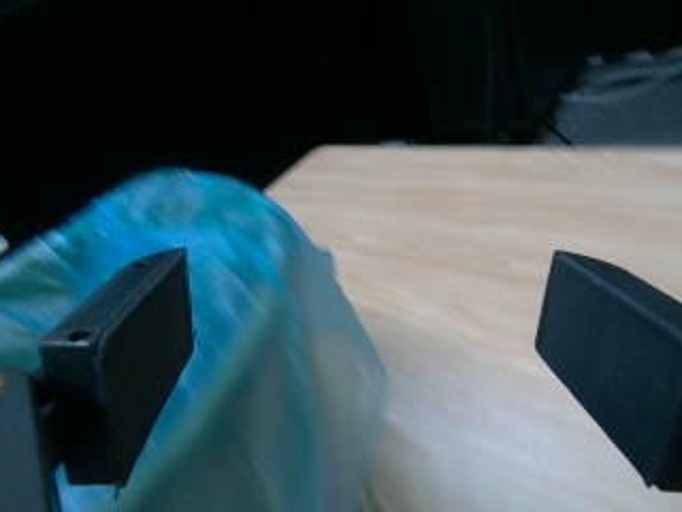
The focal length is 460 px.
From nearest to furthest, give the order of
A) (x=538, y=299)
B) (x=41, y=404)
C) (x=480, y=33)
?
(x=41, y=404) < (x=538, y=299) < (x=480, y=33)

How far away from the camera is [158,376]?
83 millimetres

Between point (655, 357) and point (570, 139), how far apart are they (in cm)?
181.2

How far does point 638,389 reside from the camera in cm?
7.6

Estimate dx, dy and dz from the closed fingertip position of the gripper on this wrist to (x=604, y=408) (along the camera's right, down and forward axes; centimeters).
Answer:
(4.3, 2.0, -2.9)

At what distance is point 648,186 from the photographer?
0.418m

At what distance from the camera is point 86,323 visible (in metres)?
0.067

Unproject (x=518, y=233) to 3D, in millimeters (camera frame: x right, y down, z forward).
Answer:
(162, -20, 431)

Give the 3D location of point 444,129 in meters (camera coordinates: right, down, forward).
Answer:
(0.366, -0.453, 1.672)

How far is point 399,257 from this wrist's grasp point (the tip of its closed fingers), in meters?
0.358

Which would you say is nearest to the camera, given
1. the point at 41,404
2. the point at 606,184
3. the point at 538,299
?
the point at 41,404

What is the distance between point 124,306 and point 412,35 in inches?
63.52

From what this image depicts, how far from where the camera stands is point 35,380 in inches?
2.48

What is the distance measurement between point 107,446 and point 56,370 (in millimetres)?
14

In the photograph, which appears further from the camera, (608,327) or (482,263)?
(482,263)

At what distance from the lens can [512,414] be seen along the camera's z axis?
0.975 feet

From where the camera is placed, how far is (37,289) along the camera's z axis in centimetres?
26.2

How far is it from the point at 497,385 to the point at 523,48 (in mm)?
1453

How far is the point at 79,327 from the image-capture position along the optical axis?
65mm

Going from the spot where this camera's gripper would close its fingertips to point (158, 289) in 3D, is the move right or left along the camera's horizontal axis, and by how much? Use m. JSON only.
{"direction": "left", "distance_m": 0.036}

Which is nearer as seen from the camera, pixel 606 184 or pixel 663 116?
pixel 606 184

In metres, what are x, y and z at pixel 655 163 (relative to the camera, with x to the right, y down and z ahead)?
(0.291, -0.086, 0.441)

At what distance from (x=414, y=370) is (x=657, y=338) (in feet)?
0.947

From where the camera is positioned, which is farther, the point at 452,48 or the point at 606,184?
the point at 452,48

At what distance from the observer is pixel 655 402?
0.072 m

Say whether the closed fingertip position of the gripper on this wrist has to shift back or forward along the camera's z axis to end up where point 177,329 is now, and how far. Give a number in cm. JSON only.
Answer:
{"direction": "back", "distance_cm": 2.1}

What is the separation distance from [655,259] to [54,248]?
0.414m
